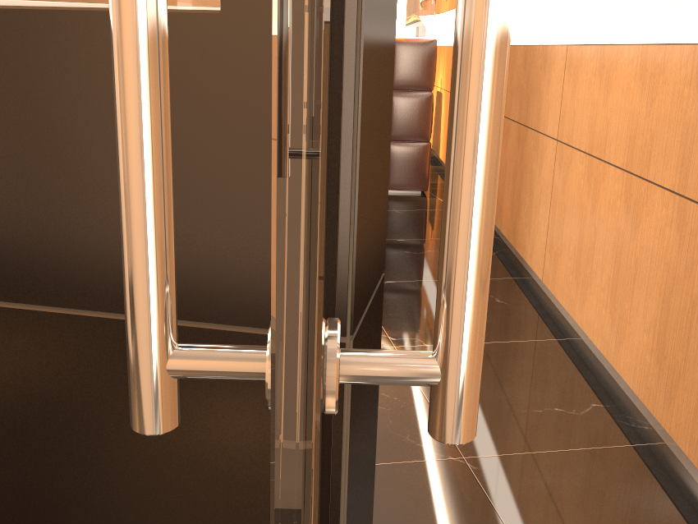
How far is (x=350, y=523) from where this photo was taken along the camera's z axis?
1380mm

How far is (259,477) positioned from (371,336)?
35 cm

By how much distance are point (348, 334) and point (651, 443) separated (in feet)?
6.55

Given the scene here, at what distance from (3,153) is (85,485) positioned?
0.64 meters

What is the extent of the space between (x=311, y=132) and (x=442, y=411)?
165 millimetres

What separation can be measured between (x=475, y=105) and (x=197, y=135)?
0.91 meters

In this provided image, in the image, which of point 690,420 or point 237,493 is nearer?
point 237,493

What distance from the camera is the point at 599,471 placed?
2568 millimetres

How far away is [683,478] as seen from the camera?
2.55 metres

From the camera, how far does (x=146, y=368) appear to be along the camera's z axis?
0.35 m

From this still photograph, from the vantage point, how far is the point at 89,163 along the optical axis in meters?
1.21

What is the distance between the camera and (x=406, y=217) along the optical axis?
6280 millimetres

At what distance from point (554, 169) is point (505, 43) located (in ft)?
13.0

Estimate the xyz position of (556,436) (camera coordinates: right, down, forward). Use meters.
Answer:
(0.79, 0.66, 2.79)

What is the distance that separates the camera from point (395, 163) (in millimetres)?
7162

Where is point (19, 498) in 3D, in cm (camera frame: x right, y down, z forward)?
(-65, 47, 144)

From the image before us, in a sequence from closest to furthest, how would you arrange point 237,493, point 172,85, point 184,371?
point 184,371 → point 172,85 → point 237,493

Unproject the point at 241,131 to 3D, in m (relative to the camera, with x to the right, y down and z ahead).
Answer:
(-0.17, -0.21, 1.15)

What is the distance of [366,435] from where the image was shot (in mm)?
1517

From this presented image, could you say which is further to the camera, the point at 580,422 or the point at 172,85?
the point at 580,422

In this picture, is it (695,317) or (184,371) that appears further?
(695,317)

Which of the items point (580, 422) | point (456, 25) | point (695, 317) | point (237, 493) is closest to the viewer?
point (456, 25)

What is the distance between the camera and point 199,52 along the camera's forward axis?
1127mm
